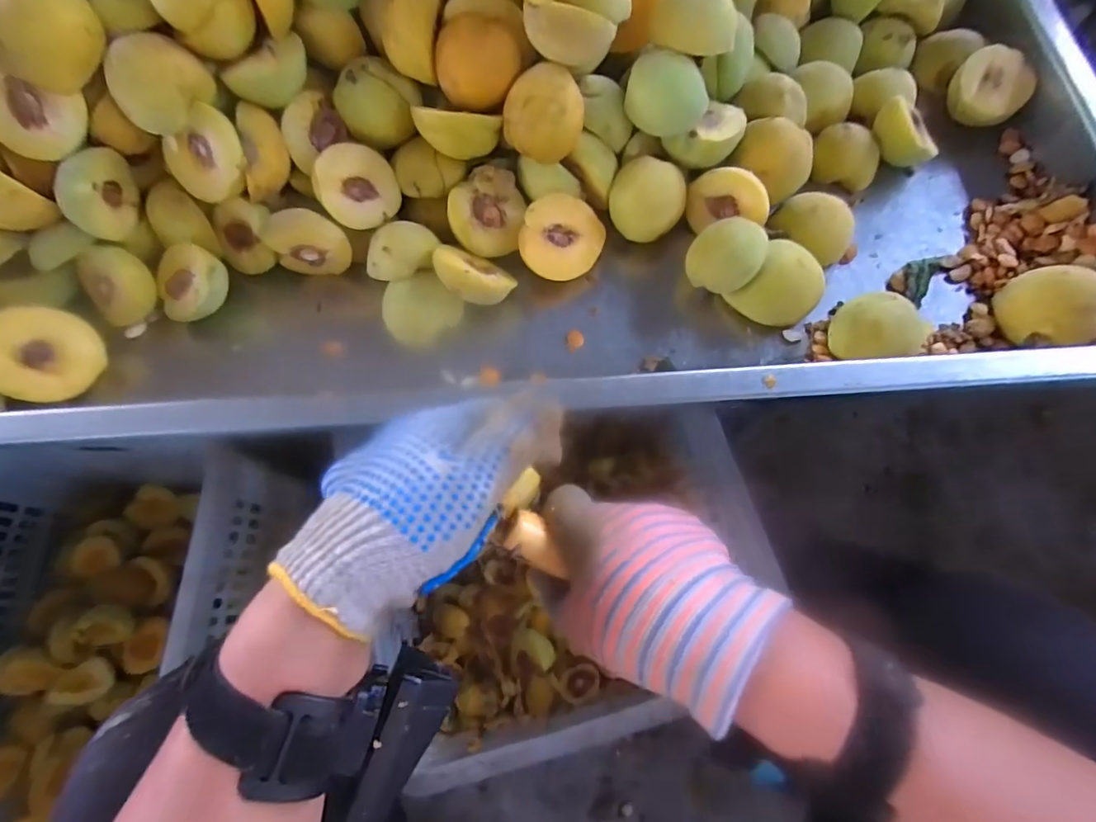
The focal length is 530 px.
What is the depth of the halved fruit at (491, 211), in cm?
41.1
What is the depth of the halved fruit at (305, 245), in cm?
39.9
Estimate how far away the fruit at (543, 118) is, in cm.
38.4
